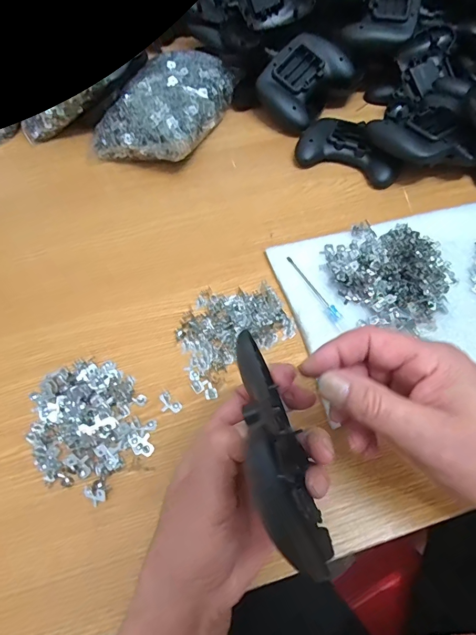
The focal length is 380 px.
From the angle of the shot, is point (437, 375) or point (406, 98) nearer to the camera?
point (437, 375)

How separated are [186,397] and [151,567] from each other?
5.34 inches

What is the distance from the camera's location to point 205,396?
32.4 centimetres

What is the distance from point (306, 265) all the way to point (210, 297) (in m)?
0.100

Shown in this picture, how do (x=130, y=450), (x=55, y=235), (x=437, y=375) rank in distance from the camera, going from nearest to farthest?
(x=437, y=375) → (x=130, y=450) → (x=55, y=235)

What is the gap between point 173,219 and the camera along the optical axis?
42.2 cm

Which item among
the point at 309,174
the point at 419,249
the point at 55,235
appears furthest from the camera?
the point at 309,174

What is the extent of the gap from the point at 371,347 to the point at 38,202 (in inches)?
16.81

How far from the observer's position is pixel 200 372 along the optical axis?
334 mm

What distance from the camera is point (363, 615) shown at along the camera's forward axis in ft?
1.456

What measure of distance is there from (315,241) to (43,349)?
0.942ft

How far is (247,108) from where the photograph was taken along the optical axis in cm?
53.0

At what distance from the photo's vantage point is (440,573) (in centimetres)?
43.5

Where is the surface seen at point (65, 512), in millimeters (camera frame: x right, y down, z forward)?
(-129, 146, 285)

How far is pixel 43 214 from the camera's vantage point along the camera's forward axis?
0.442 metres

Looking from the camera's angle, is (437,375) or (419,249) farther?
(419,249)

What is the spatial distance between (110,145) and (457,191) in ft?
1.362

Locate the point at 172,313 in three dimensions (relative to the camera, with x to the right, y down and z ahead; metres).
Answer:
(-0.063, -0.004, 0.366)

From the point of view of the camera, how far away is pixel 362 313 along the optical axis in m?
0.350

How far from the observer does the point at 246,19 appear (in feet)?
1.688

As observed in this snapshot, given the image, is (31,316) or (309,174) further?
(309,174)

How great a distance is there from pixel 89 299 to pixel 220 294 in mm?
131

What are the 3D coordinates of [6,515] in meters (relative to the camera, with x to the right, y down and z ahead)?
(-0.174, 0.148, 0.285)
